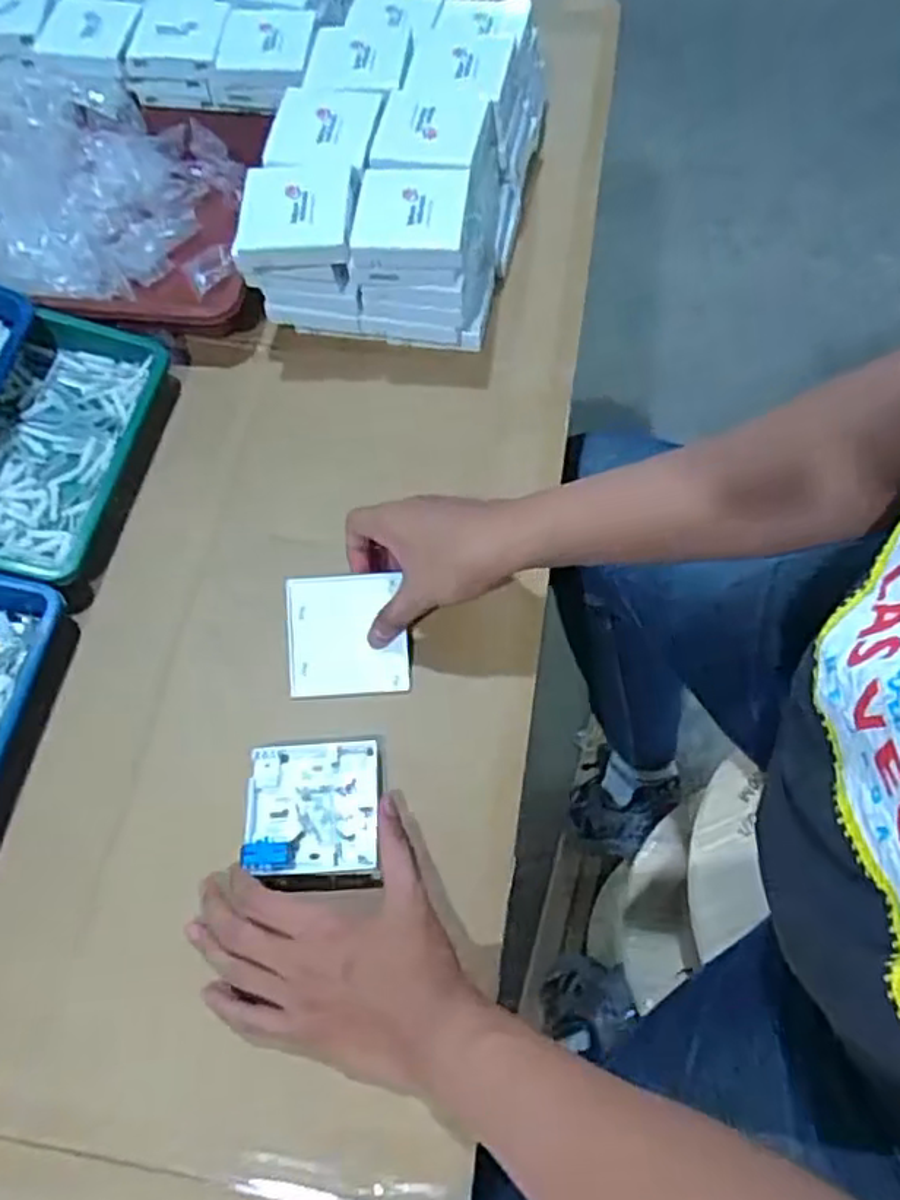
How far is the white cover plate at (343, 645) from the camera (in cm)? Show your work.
Endpoints: (348, 574), (348, 696)
Physical size ≈ 8.8 cm
Apparent size = 696 − 574 = 122 px
Focal length ≈ 830 px
Depth = focal length × physical size ÷ apparent size = 830 × 8.8 ÷ 122 = 59.9 cm
